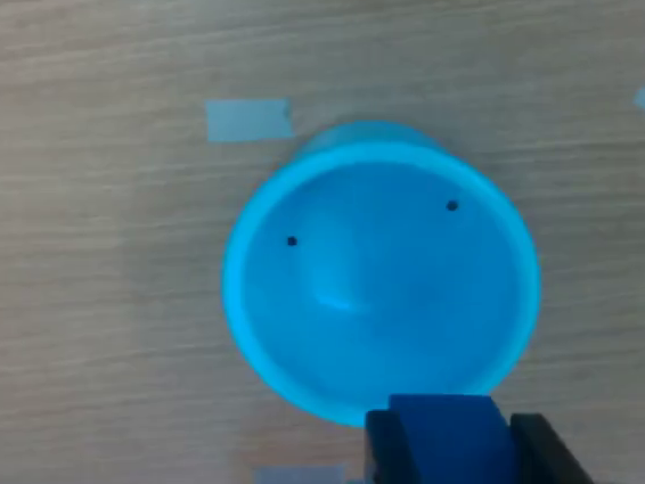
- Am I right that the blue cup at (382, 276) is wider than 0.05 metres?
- yes
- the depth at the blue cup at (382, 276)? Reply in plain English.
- Its depth is about 0.292 metres.
